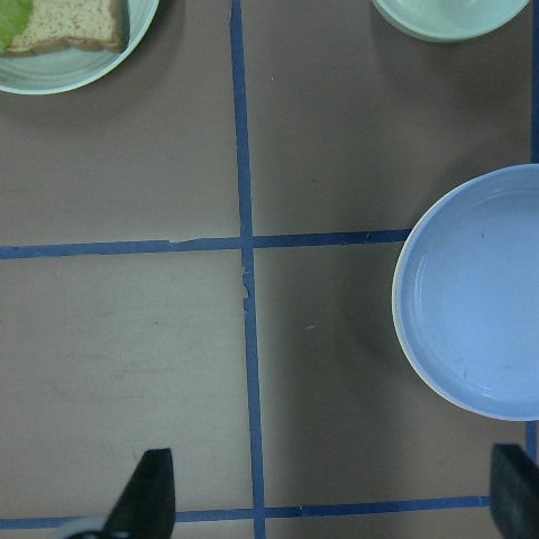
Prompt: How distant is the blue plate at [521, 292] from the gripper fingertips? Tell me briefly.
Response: approx 0.334 metres

